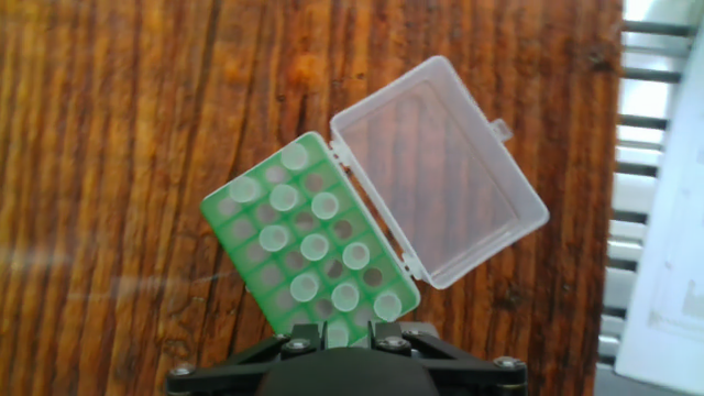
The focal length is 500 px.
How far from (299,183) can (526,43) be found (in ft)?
0.825

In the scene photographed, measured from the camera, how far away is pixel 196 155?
44.3 cm

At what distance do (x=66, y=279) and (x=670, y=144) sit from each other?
0.534 metres

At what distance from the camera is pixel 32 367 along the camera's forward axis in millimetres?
449

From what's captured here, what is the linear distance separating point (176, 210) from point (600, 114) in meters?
0.373

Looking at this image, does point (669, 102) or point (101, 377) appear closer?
point (669, 102)

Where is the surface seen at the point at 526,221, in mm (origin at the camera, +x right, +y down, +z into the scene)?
(113, 19, 329)

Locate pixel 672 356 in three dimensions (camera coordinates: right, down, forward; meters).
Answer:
(0.260, 0.134, 0.408)

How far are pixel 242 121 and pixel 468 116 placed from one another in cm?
20.6

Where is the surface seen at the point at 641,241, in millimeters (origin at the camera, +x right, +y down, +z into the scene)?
(237, 40, 413)

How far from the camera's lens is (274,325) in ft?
0.978

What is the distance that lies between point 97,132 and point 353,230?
11.36 inches

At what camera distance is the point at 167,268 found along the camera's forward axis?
17.42 inches

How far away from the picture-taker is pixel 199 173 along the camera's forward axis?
17.40 inches

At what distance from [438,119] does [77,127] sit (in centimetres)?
32.2

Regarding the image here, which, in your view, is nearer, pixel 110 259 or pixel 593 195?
pixel 593 195

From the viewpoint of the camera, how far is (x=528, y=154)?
42.1 cm

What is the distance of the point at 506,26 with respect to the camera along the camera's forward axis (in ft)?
1.395

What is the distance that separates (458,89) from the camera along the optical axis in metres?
0.320

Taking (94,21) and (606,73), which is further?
(94,21)

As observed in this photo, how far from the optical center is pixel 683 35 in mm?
416
